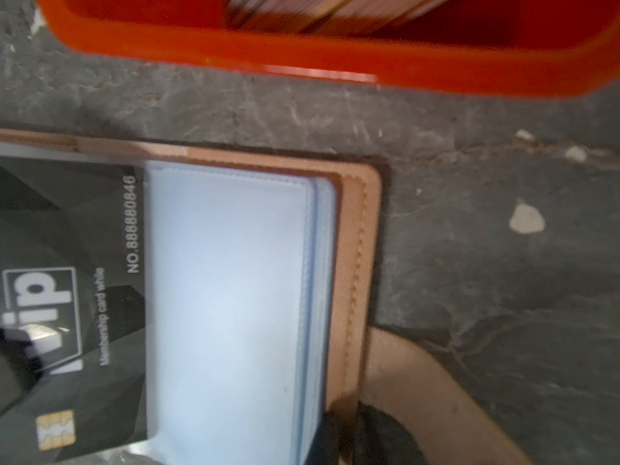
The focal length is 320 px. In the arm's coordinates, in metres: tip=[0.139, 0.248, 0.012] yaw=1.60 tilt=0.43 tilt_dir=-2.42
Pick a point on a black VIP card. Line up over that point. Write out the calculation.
Black VIP card: at (67, 254)
Where the gripper would land: (347, 418)
Gap right in the picture ≈ -0.077 m
Gap up in the picture ≈ 0.047 m
Picture right, in the arm's axes = (cos(yaw), sin(yaw)) = (cos(1.60), sin(1.60)) = (-0.029, 1.000)
Picture up, in the arm's axes = (-sin(yaw), cos(yaw)) = (-1.000, -0.029)
Move = gap right × picture right + gap up × picture up = -0.077 × (-0.029, 1.000) + 0.047 × (-1.000, -0.029) = (-0.045, -0.078) m
New position = tip + move = (0.139, 0.248) + (-0.045, -0.078) = (0.094, 0.170) m
Distance to move = √((-0.045)² + (-0.078)²) = 0.090 m
Lined up already (within 0.02 m)? 0.090 ≥ 0.02, so no
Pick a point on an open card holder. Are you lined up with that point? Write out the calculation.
Open card holder: at (358, 254)
Where the gripper would land: (347, 418)
Gap right in the picture ≈ 0.004 m
Gap up in the picture ≈ 0.048 m
Picture right, in the arm's axes = (cos(yaw), sin(yaw)) = (cos(1.60), sin(1.60)) = (-0.029, 1.000)
Picture up, in the arm's axes = (-sin(yaw), cos(yaw)) = (-1.000, -0.029)
Move = gap right × picture right + gap up × picture up = 0.004 × (-0.029, 1.000) + 0.048 × (-1.000, -0.029) = (-0.048, 0.003) m
New position = tip + move = (0.139, 0.248) + (-0.048, 0.003) = (0.091, 0.251) m
Distance to move = √((-0.048)² + 0.003²) = 0.048 m
Lined up (within 0.02 m)? 0.048 ≥ 0.02, so no
